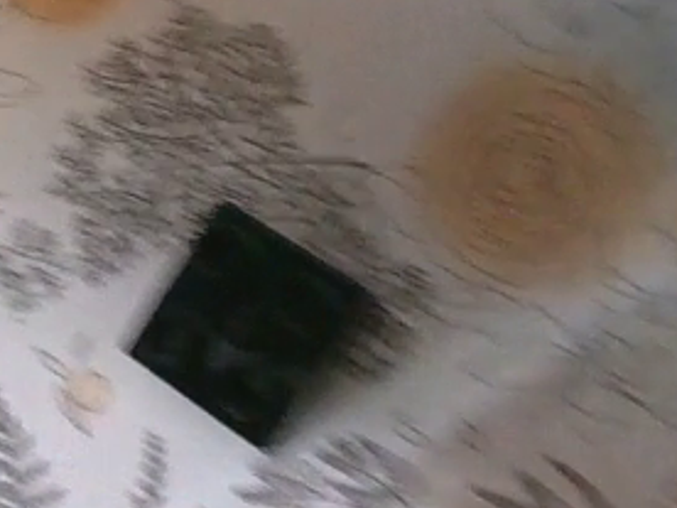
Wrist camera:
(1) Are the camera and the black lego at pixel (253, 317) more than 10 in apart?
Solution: No.
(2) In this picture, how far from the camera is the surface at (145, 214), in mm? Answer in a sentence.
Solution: Measured from the camera, the surface at (145, 214) is 185 mm away.
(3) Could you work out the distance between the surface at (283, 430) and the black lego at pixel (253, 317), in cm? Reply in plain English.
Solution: Straight-line distance, the surface at (283, 430) to the black lego at pixel (253, 317): 1.9 cm.
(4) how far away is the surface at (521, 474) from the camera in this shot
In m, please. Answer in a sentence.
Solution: The distance between the lens and the surface at (521, 474) is 0.165 m.
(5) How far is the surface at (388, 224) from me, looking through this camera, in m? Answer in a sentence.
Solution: Relative to the camera, the surface at (388, 224) sits at a depth of 0.176 m.
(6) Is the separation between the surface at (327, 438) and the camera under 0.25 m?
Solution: Yes.
